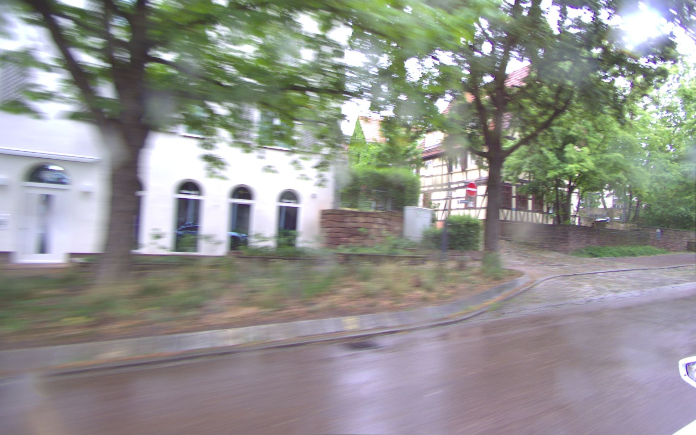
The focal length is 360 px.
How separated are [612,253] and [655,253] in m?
2.38

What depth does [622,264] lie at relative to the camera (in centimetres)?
1391

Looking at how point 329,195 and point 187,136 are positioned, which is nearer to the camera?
point 187,136

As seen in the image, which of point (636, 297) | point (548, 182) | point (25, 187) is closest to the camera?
point (636, 297)

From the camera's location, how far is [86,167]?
429 inches

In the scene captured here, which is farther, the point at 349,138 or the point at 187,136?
the point at 187,136

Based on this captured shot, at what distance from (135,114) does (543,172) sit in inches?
736

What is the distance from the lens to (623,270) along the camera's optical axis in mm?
12244

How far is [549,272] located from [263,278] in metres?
9.03

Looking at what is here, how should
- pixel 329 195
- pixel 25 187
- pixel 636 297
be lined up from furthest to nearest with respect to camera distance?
pixel 329 195 → pixel 25 187 → pixel 636 297

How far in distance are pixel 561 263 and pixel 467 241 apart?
3.45 m

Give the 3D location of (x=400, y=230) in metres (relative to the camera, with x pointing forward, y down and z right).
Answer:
(15.02, 0.40, 2.11)

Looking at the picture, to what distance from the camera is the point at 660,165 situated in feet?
59.7

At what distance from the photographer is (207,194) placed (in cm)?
1228

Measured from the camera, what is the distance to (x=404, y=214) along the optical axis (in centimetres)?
1499

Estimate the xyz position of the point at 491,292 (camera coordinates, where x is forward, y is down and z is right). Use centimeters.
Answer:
(759, 148, 300)

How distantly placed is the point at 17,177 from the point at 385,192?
12.0 meters

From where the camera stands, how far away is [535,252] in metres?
17.0

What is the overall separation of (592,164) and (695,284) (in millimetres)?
7936

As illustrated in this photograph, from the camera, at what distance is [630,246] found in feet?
64.2

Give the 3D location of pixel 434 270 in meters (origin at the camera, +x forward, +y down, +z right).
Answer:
(7.43, 1.02, 1.74)

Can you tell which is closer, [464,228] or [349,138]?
[349,138]

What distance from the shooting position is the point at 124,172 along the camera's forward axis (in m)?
5.93
